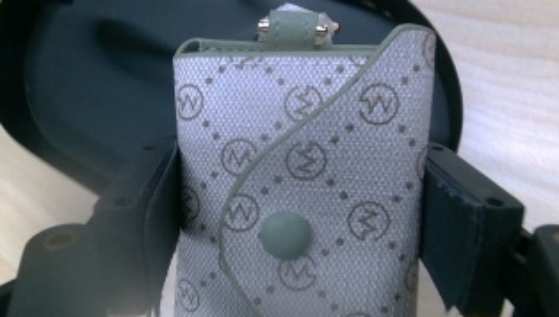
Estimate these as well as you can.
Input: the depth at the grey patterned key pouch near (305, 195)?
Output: 7.9 centimetres
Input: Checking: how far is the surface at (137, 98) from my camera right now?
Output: 23.8 centimetres
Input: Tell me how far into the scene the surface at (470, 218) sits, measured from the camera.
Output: 7.1 centimetres
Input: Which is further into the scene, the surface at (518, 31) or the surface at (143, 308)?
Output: the surface at (518, 31)
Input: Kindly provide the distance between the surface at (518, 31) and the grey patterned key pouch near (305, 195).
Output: 15.8 centimetres
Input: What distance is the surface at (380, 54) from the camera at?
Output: 7.5 centimetres
